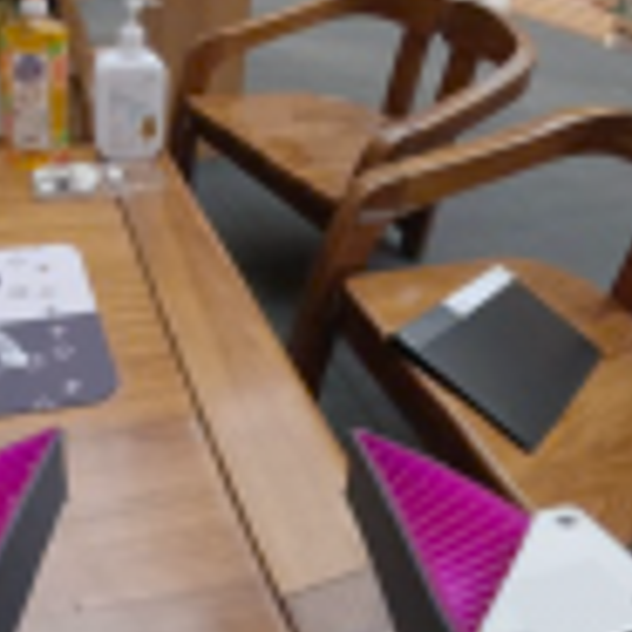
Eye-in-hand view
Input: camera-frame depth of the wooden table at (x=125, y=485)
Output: 0.351 m.
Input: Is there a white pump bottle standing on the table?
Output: Yes, there is.
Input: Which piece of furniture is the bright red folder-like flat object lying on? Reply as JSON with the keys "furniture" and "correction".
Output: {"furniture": "chair", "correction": "The folder-like flat object is dark grey or black, not bright red."}
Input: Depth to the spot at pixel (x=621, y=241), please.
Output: 2.090 m.
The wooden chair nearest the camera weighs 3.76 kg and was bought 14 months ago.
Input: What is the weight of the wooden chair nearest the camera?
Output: 3.76 kg
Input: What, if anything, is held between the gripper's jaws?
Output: The jaws are open and there is nothing held between them.
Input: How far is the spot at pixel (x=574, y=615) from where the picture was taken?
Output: 0.081 m.
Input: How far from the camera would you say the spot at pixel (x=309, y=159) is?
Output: 1.170 m.
